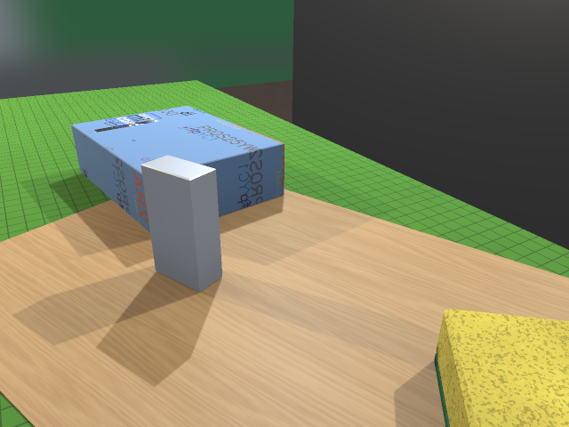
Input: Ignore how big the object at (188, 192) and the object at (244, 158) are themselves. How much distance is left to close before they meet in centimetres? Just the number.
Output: 3.8
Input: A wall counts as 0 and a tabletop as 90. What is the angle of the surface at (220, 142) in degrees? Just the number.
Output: 90
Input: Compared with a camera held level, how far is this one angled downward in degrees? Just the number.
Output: 27
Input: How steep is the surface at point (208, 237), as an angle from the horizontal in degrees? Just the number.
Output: 90
